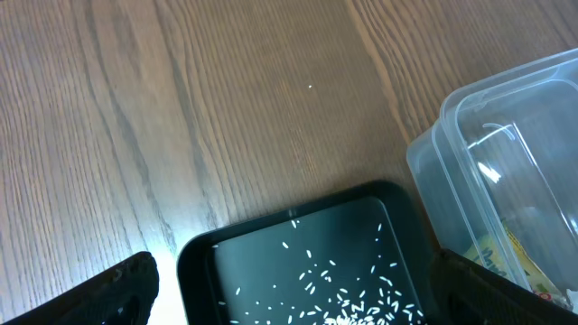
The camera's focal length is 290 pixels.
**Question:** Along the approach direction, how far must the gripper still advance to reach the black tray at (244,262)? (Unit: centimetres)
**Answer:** Around 12.2 centimetres

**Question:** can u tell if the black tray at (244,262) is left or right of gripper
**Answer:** Left

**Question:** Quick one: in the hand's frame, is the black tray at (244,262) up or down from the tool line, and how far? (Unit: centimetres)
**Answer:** Down: 11.8 centimetres

